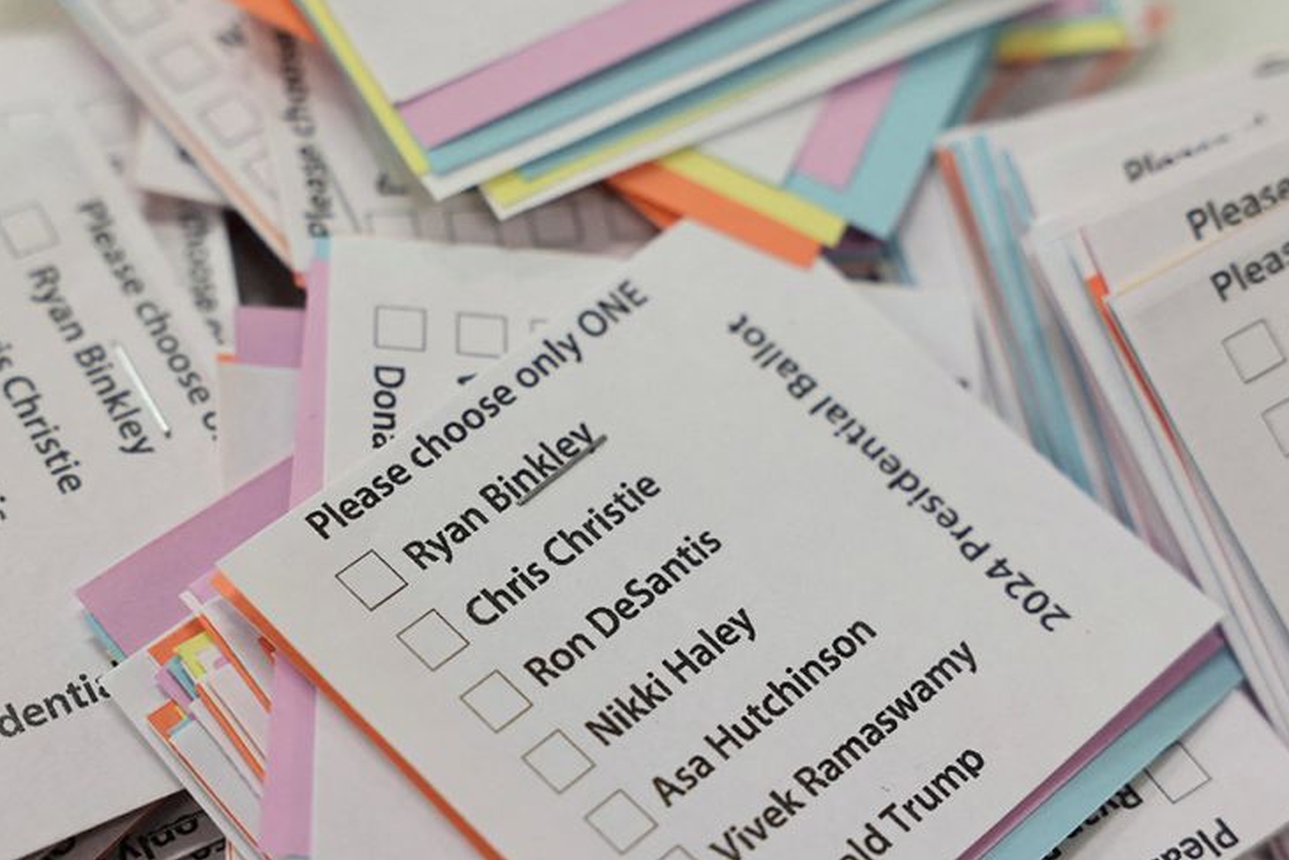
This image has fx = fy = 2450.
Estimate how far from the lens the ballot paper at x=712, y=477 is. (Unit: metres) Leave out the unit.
0.387
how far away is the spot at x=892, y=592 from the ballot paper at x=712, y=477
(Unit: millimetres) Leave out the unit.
33
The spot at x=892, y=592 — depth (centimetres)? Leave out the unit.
38.2
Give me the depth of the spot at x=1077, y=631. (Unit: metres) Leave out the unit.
0.383
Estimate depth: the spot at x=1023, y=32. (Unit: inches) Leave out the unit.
18.4
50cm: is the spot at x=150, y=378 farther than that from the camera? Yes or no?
No.
